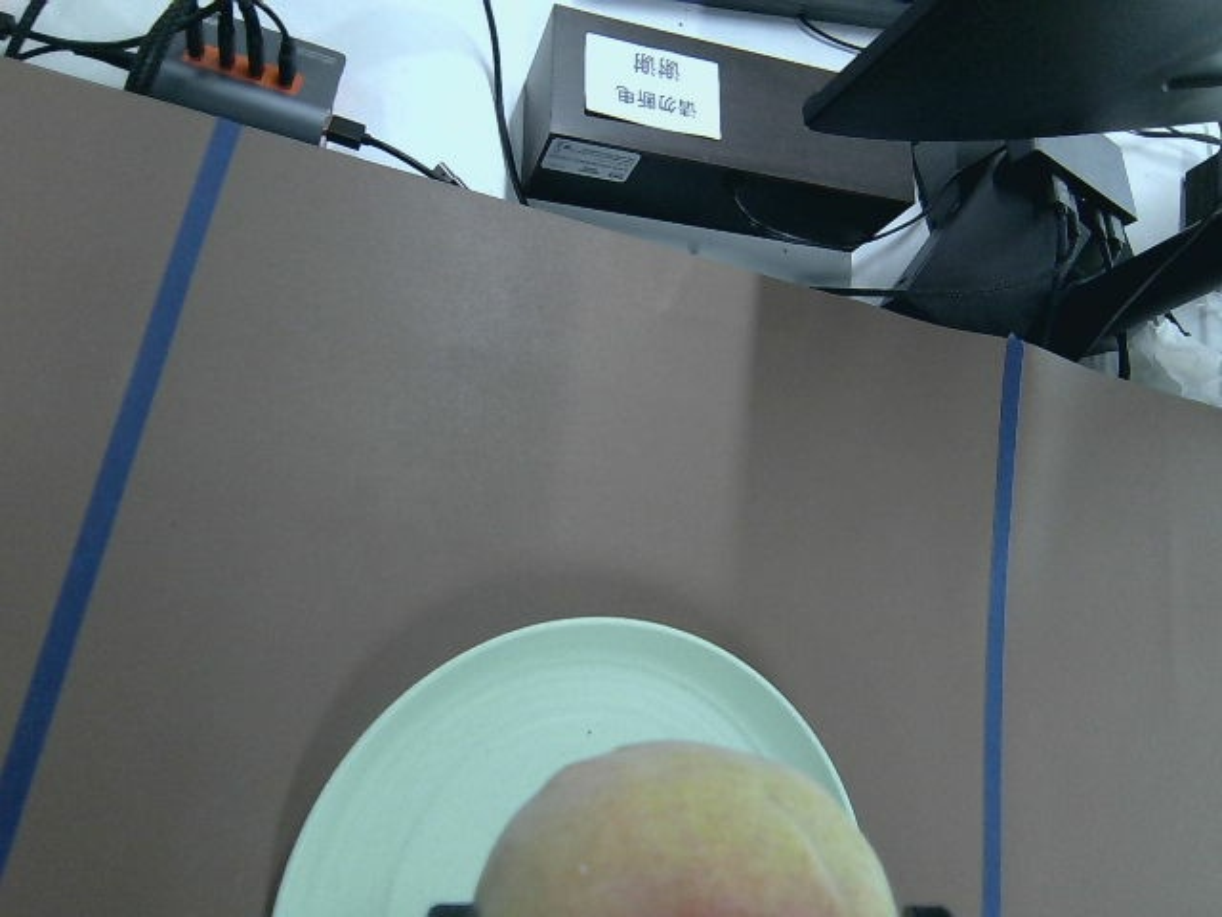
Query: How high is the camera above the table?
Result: 0.364 m
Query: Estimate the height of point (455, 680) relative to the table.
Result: 0.025 m
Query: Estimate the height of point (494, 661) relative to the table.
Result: 0.023 m
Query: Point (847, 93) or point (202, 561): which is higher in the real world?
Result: Point (847, 93)
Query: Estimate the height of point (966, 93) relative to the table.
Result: 0.079 m
